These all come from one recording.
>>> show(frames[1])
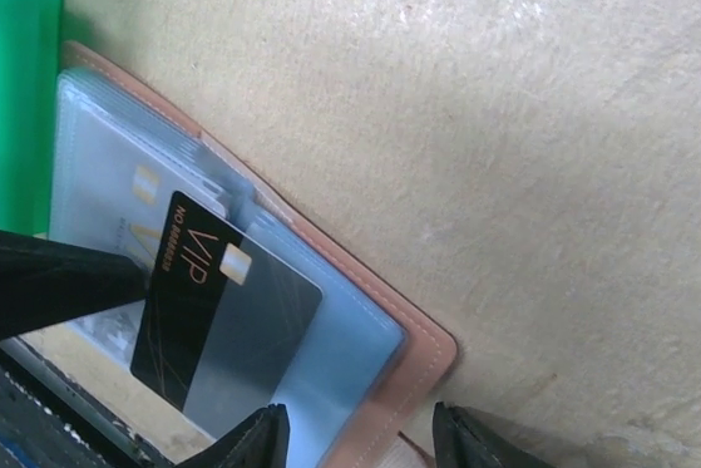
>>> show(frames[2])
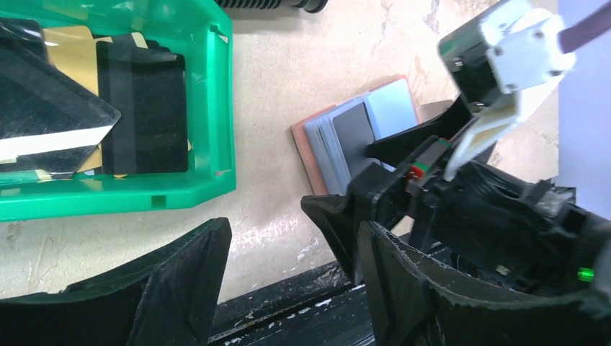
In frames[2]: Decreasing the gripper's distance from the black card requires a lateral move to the left.
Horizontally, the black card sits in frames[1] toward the left.
